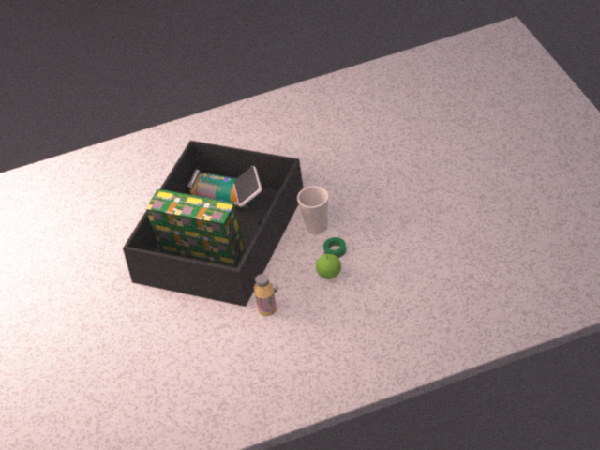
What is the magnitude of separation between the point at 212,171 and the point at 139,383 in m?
0.680

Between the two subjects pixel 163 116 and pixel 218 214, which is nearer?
pixel 218 214

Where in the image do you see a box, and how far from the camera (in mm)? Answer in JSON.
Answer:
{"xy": [196, 228], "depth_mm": 3086}

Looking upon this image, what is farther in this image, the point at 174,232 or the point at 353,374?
the point at 174,232

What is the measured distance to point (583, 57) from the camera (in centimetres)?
489.9

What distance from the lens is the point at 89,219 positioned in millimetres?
3337

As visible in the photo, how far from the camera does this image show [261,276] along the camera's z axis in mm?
2988

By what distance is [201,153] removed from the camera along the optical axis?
334.4 cm

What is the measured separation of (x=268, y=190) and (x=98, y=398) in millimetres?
740

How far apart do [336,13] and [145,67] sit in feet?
2.618

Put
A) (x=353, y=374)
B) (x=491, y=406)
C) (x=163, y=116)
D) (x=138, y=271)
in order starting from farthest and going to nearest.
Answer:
(x=163, y=116) > (x=491, y=406) > (x=138, y=271) > (x=353, y=374)

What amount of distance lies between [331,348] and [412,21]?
2.506 meters

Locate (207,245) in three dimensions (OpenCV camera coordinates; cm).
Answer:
(-22.1, 4.8, 312.5)

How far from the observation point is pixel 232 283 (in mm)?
3021

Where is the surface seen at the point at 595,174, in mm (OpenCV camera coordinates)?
(741, -126, 3265)

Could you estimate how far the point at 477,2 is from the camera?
5220mm

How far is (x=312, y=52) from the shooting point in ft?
16.719

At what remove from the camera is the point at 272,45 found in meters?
5.154
